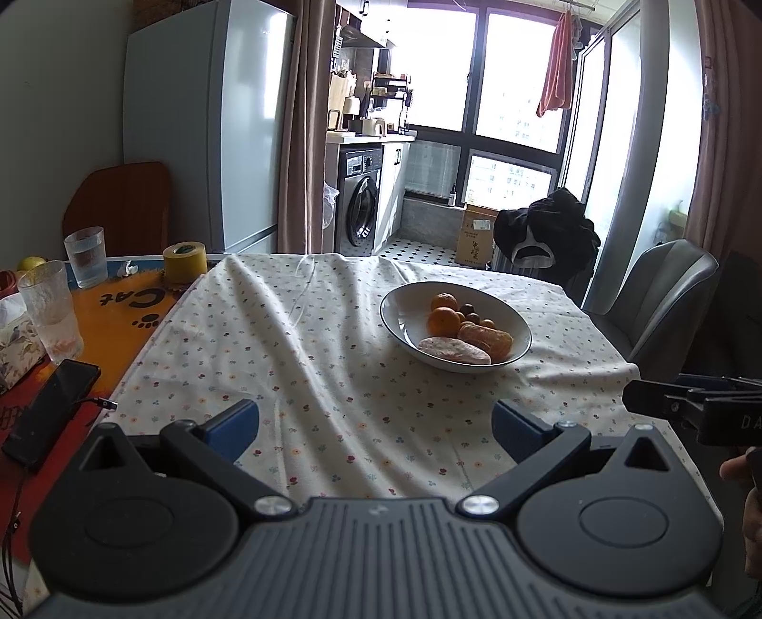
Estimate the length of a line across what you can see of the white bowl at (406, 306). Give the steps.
Real size ≈ 20.3 cm
Opposite edges: (380, 309), (529, 346)
Apparent size = √((529 - 380)² + (346 - 309)²) = 154 px
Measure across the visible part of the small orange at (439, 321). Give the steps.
Real size ≈ 4.4 cm
Opposite edges: (427, 321), (460, 323)
Apparent size = √((460 - 427)² + (323 - 321)²) = 33 px
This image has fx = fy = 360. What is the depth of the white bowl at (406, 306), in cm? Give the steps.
Distance from the camera = focal length × real size / apparent size = 360 × 20.3 / 154 = 47.5 cm
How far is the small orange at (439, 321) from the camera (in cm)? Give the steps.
Distance from the camera = focal length × real size / apparent size = 360 × 4.4 / 33 = 48.0 cm
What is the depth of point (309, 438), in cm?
31.6
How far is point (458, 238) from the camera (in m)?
2.848
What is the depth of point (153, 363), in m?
0.365
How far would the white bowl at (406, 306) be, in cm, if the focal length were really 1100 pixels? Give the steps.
Distance from the camera = focal length × real size / apparent size = 1100 × 20.3 / 154 = 145.0 cm
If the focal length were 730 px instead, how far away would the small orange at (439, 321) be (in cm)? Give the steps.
Distance from the camera = focal length × real size / apparent size = 730 × 4.4 / 33 = 97.3 cm
